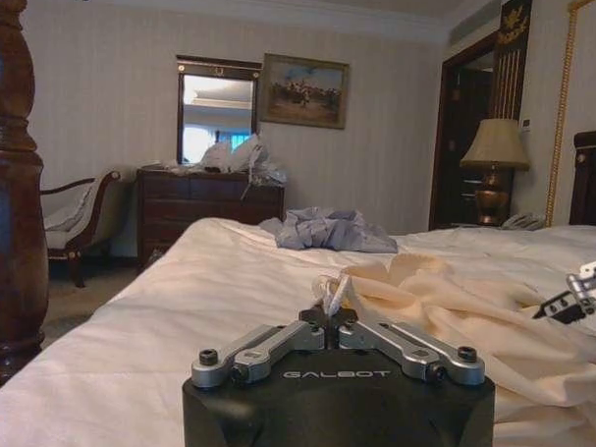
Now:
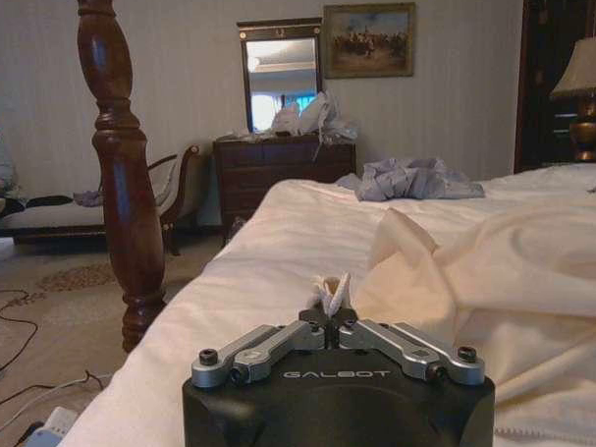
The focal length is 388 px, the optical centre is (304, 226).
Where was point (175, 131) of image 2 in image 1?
[96, 153]
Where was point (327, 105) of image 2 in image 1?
[259, 147]
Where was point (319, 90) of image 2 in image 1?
[253, 131]
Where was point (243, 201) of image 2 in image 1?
[165, 234]
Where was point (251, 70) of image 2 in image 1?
[187, 102]
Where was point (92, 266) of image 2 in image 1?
out of view
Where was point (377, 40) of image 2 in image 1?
[313, 92]
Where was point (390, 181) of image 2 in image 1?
[310, 230]
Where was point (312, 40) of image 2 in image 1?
[251, 83]
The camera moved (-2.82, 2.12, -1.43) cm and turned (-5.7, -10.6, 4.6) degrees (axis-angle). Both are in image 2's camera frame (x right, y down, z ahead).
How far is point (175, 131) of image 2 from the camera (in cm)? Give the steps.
Same point in image 1: (96, 153)
Lens distortion: small
With the camera's turn undone = (96, 153) rotated by (5.7, 10.6, -4.6) degrees = (171, 133)
Parallax in x = 171 - 175 = -4 px, too small to triangulate
Estimated depth ≈ 345.6 cm
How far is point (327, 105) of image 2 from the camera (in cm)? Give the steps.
Same point in image 1: (259, 147)
Lens distortion: small
With the camera's turn undone = (259, 147) rotated by (5.7, 10.6, -4.6) degrees = (323, 107)
Parallax in x = 323 - 327 = -4 px, too small to triangulate
Estimated depth ≈ 302.7 cm
